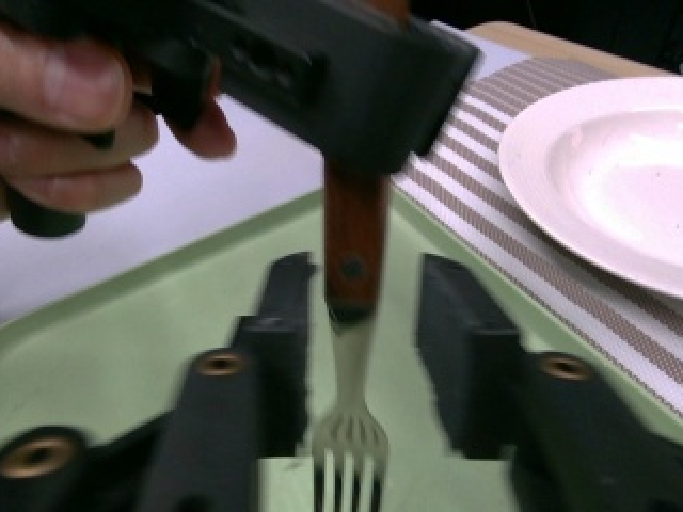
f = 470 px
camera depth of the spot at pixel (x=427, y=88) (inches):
3.1
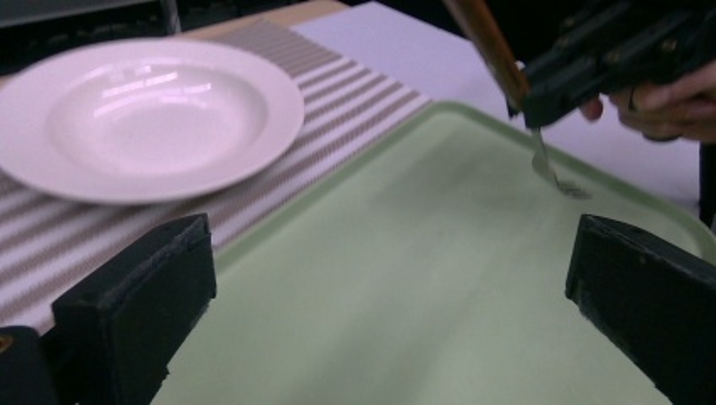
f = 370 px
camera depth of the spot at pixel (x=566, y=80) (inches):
7.3
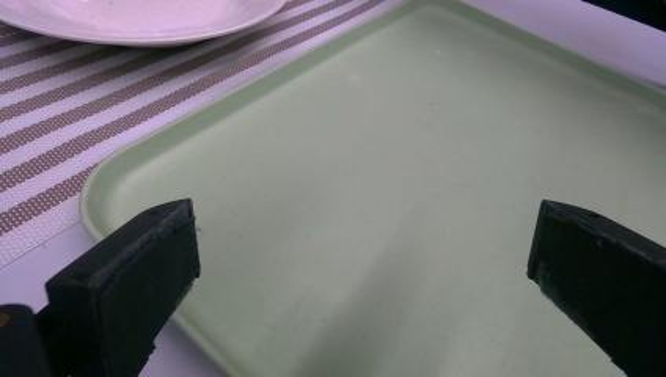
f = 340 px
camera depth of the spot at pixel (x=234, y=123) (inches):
8.1
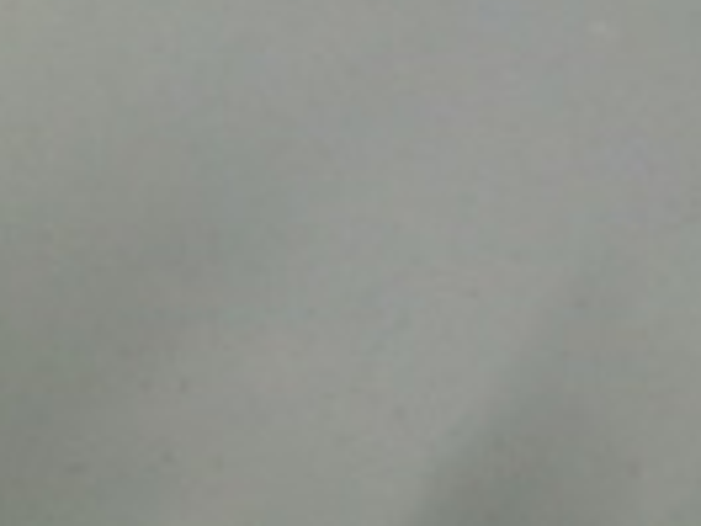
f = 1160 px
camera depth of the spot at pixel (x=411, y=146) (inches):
7.8
